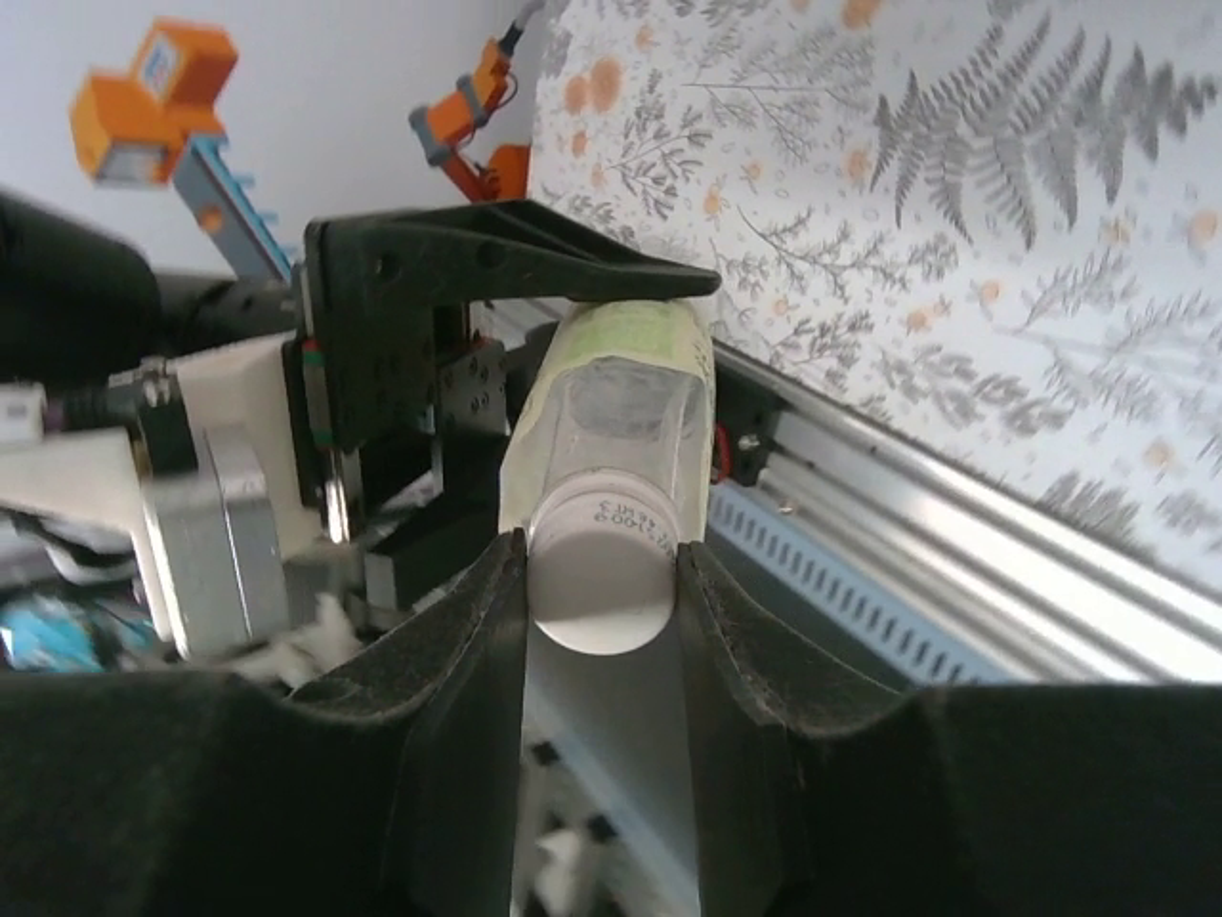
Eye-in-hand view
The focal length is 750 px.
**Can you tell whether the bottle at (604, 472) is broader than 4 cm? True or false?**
True.

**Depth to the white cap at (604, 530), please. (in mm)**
Approximately 140 mm.

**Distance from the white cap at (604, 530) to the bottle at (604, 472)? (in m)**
Approximately 0.018 m.

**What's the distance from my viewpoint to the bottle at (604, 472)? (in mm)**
Approximately 154 mm.

